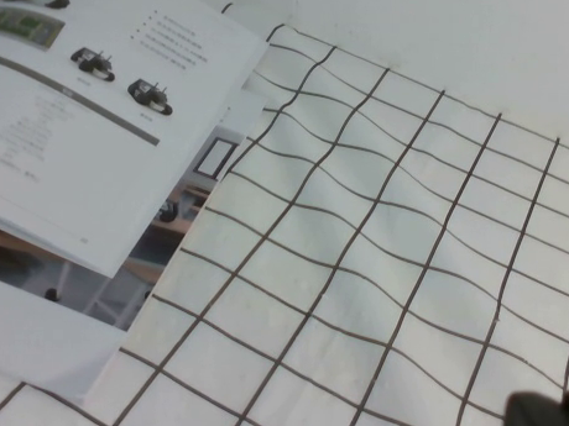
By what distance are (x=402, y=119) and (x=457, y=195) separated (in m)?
0.082

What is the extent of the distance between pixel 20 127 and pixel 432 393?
0.274 metres

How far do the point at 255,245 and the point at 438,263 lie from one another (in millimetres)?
112

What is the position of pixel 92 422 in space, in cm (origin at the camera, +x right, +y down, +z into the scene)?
(-8.7, 9.5, 33.5)

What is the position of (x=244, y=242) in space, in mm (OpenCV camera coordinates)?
(-23, 17, 432)

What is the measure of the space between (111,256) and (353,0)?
0.302m

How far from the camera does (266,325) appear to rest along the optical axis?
39.3 cm

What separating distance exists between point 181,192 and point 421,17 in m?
0.245

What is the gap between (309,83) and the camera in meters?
0.562

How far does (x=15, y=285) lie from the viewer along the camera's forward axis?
37.8 cm

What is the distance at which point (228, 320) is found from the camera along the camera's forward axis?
39.0 cm

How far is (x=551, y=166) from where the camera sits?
55.6 cm

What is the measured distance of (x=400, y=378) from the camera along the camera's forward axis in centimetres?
38.4

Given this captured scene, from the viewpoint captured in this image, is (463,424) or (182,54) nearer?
(463,424)

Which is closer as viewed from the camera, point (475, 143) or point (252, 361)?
point (252, 361)

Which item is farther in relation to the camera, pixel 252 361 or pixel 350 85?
pixel 350 85

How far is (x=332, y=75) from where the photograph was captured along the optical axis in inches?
22.71

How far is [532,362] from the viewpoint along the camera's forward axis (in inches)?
16.30

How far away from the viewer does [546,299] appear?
0.454 meters

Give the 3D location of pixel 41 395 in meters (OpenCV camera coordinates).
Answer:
(-0.111, 0.084, 0.339)

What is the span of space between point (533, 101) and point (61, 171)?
352 millimetres
